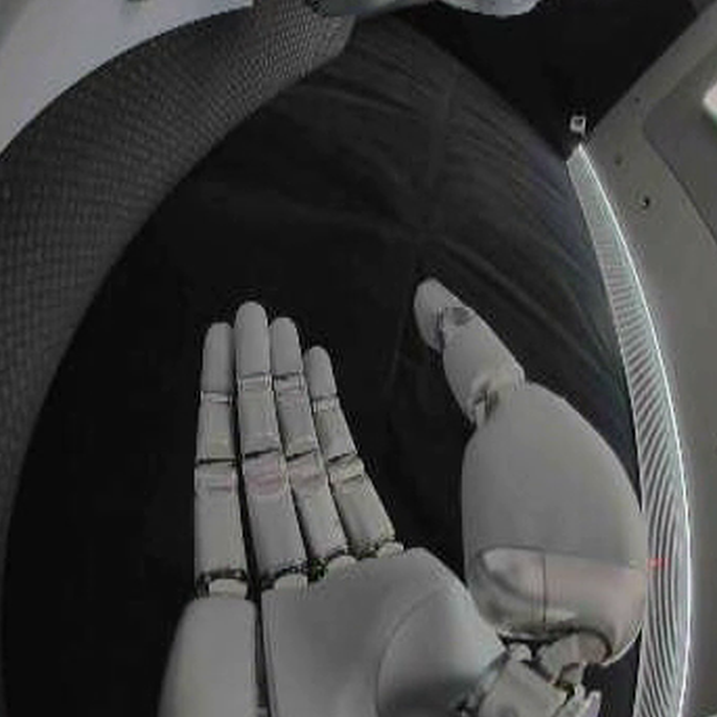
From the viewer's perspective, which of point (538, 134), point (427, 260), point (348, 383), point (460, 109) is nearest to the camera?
point (348, 383)

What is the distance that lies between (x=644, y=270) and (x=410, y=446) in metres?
2.431

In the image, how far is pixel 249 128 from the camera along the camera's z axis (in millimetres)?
819

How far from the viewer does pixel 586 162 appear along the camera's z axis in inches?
83.63

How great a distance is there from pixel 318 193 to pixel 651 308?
2.381 m

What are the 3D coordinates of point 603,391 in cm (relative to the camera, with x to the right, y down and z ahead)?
(128.8, 11.7, 112.2)

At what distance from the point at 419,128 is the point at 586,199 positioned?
1929 mm

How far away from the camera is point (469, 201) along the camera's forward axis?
3.710ft

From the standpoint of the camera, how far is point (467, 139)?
53.79 inches

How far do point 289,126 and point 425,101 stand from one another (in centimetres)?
90.8

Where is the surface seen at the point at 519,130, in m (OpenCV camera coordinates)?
(1.292, -1.608, 1.874)

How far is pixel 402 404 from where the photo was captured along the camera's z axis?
684 mm

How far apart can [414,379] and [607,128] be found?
334.4cm

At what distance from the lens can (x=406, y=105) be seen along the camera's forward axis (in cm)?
124.2

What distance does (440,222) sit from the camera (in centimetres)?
99.3

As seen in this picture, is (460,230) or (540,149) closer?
(460,230)

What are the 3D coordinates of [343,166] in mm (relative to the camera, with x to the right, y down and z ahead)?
(-64, -534, 908)

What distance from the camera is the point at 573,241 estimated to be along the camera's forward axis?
1.548 m

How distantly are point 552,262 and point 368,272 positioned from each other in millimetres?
1178

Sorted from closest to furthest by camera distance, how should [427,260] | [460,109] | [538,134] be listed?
[427,260]
[460,109]
[538,134]

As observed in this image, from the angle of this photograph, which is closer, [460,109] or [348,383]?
[348,383]

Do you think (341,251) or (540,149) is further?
(540,149)

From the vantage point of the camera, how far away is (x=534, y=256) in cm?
122.0
